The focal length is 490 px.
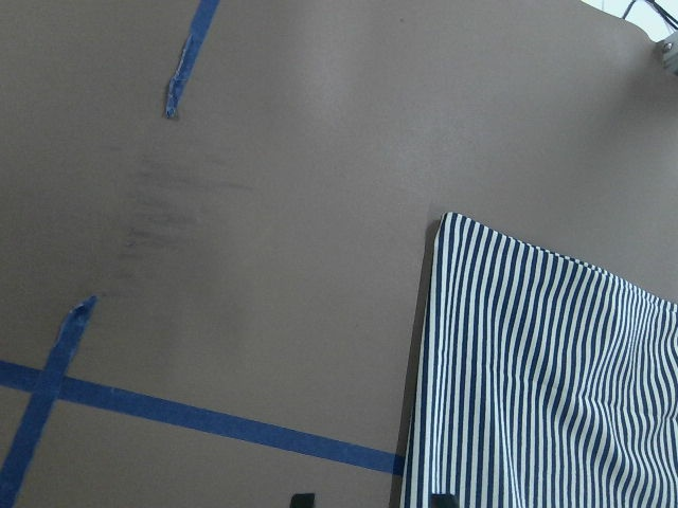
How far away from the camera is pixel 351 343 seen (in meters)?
0.27

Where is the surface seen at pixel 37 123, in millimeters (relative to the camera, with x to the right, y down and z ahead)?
(-150, -66, 243)

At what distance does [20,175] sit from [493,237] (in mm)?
266

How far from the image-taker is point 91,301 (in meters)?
0.23

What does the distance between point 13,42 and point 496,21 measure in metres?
0.32

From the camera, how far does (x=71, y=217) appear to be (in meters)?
0.24

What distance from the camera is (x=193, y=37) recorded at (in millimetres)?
285

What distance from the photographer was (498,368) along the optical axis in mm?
299

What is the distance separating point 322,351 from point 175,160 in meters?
0.13

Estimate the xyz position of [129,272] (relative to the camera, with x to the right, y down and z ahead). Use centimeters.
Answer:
(-10.3, 0.8, 24.1)

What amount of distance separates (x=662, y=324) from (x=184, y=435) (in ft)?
1.10

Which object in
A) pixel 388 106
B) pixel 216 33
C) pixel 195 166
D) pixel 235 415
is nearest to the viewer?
pixel 235 415

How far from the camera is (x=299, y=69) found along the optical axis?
1.002ft

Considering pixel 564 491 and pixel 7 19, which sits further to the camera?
pixel 564 491

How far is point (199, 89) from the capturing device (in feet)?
0.91

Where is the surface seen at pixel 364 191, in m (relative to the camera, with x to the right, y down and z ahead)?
(0.015, -0.040, 0.300)

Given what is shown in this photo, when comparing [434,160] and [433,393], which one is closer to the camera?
[433,393]

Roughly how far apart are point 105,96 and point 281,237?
0.386 ft

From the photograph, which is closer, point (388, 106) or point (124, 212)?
point (124, 212)

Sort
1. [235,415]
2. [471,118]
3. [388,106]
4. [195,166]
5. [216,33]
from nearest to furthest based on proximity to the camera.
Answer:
1. [235,415]
2. [195,166]
3. [216,33]
4. [388,106]
5. [471,118]

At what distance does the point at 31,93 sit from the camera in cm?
24.6

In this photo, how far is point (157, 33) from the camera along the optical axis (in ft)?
0.91
